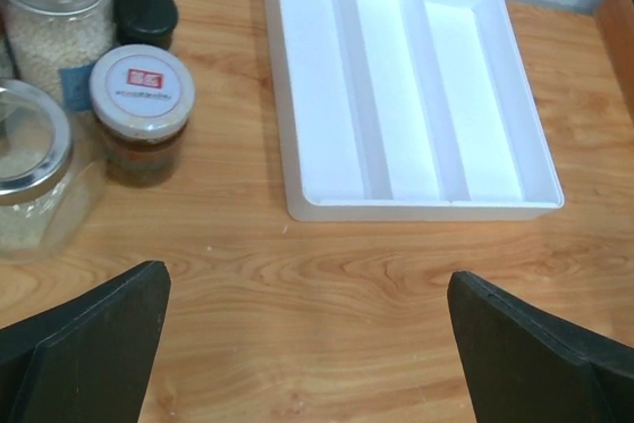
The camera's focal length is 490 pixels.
Out of the white-lidded jar located at 141,83 and the black cap located at 144,6, the TCP is closer to the white-lidded jar.
